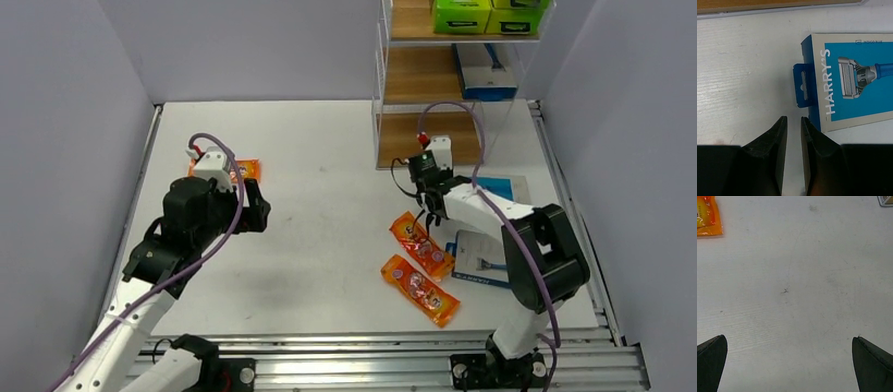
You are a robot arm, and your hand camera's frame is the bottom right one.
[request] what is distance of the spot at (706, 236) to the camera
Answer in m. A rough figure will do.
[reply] Around 0.38 m.
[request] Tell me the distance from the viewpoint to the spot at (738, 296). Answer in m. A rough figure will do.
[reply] Around 0.37 m.
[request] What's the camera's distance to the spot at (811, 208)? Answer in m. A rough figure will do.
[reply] Around 0.44 m.
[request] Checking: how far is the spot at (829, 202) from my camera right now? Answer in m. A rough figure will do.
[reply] Around 0.45 m.
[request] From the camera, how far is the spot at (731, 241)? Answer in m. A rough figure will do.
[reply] Around 0.39 m.
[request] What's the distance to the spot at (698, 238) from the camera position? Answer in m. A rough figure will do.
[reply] Around 0.38 m.
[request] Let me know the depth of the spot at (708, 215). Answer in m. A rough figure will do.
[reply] Around 0.38 m.
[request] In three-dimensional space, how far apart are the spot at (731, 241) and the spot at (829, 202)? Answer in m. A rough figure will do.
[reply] Around 0.20 m.
